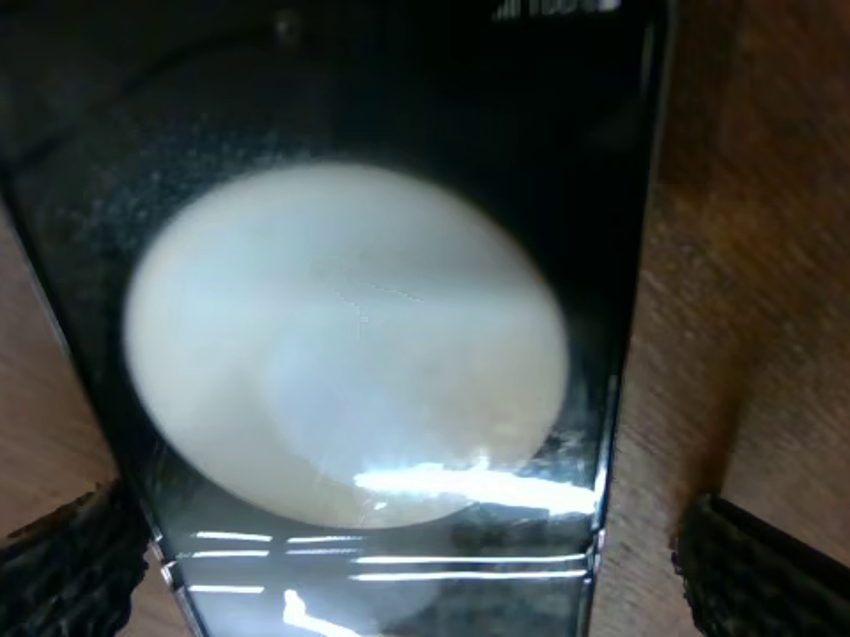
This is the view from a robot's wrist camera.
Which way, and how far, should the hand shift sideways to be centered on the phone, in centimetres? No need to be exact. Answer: left 3 centimeters
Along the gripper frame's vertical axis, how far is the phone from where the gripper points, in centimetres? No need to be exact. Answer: up 7 centimeters
